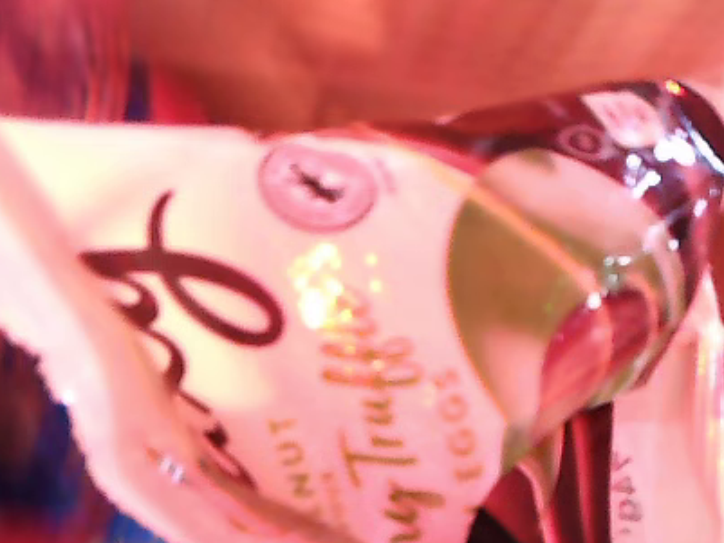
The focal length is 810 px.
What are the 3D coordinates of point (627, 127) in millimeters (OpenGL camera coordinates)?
(39, 21, -122)

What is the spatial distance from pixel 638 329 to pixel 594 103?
36mm

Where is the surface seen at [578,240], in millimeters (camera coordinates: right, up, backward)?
(27, 4, -100)

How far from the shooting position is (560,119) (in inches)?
4.59

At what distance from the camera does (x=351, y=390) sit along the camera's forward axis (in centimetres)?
8.8

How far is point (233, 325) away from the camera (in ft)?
0.289

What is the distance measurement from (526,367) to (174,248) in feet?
0.135

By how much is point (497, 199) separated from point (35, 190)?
0.051m

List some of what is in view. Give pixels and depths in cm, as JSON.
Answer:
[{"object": "white Galaxy pouch", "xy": [320, 358], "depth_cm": 8.8}]

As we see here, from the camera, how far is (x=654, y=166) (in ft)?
0.390

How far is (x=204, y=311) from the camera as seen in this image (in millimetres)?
88

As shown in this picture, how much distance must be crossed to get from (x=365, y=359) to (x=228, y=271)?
0.057 ft

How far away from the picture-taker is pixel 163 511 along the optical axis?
8.6cm

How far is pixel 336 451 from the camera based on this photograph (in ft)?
0.292

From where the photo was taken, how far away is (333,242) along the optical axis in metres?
0.088
